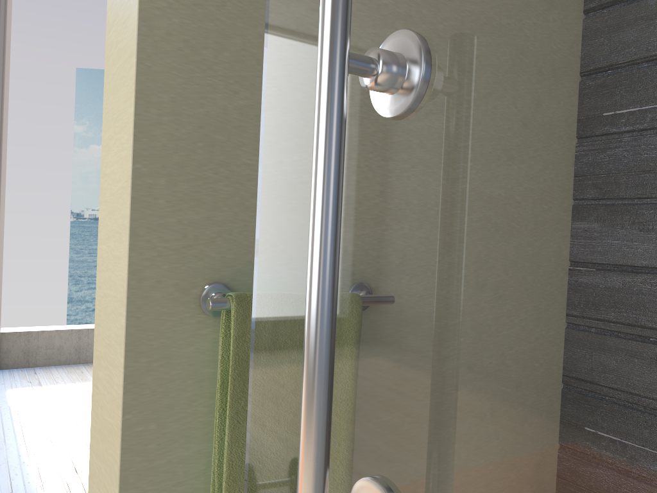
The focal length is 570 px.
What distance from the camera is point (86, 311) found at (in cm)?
3275

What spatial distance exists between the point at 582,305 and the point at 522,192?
2.1 inches

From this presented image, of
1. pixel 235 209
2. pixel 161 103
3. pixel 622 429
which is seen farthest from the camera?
pixel 235 209

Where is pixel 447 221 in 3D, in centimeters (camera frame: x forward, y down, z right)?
(27, -1, 6)

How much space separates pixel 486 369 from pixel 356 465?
12 cm

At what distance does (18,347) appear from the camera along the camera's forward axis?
13.0ft

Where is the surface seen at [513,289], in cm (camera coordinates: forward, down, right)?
(24, 2, 8)

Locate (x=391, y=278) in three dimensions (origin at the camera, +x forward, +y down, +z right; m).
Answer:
(0.31, 0.02, 0.03)

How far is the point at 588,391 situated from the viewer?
207 mm

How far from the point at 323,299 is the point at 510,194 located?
10cm

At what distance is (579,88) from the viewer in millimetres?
214

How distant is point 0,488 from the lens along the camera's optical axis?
2205 mm

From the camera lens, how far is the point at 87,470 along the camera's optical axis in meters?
2.41

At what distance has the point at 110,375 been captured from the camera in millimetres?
768

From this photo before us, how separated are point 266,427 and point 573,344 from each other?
0.90ft

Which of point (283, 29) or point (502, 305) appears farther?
point (283, 29)

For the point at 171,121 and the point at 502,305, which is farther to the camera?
the point at 171,121

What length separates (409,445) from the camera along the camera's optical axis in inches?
11.4

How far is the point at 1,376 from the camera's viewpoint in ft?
12.4

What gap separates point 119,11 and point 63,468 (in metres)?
2.22

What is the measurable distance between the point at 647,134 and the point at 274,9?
1.05 feet

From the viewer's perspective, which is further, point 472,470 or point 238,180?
point 238,180

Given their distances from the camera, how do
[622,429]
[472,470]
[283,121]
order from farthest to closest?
1. [283,121]
2. [472,470]
3. [622,429]
